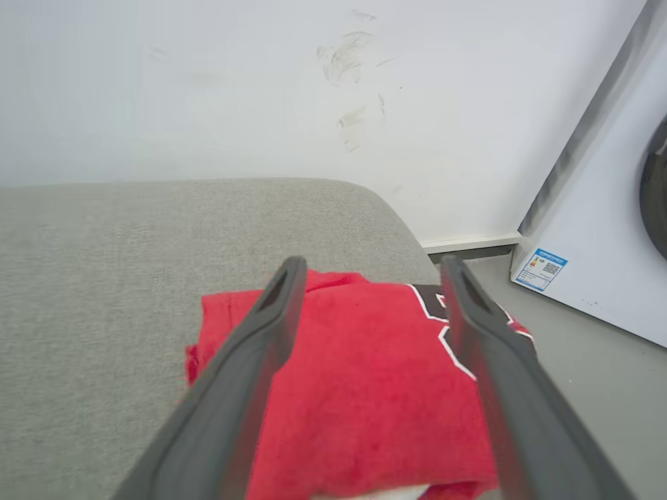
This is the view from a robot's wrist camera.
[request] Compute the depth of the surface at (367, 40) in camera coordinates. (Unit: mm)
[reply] 462
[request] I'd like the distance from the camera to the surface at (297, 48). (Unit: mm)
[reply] 453
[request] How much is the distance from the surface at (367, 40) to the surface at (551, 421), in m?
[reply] 0.518
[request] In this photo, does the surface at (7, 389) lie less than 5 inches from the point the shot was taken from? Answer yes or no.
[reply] no
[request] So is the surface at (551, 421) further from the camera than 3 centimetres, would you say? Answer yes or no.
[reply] yes
